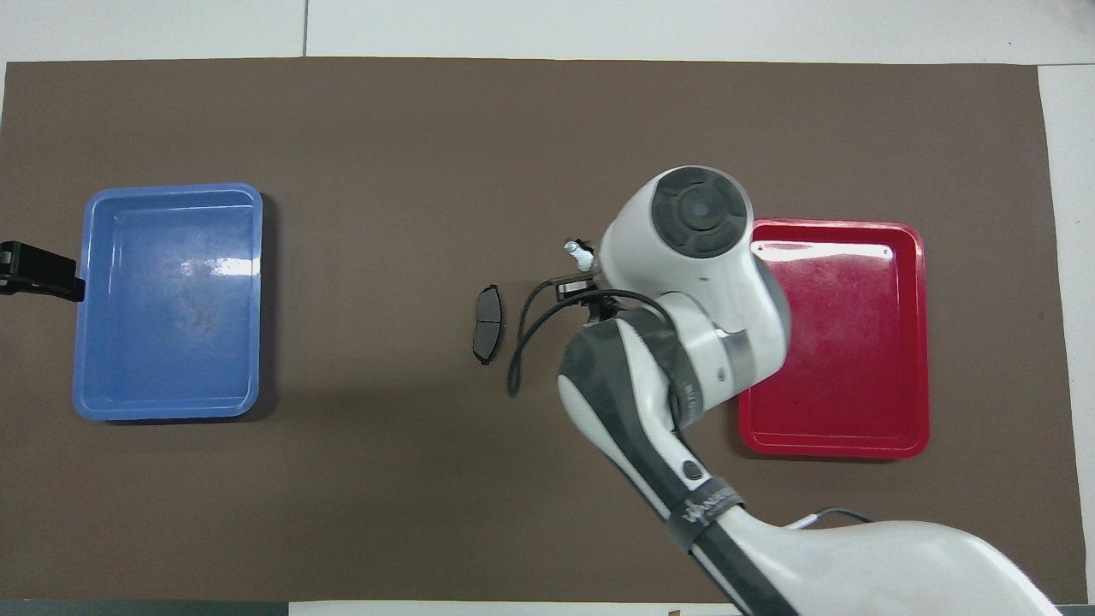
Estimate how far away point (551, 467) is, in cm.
83.4
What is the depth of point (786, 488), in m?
0.83
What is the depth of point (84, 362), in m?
0.82
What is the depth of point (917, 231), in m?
0.86
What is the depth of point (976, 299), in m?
0.85
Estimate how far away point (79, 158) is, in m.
0.89
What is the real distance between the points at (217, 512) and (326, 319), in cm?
30.3
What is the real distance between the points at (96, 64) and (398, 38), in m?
0.48
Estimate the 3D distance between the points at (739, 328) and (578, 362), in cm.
11.8
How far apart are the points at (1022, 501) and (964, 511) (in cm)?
8.7
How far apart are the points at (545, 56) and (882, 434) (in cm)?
74.6
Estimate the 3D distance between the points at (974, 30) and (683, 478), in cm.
95.6
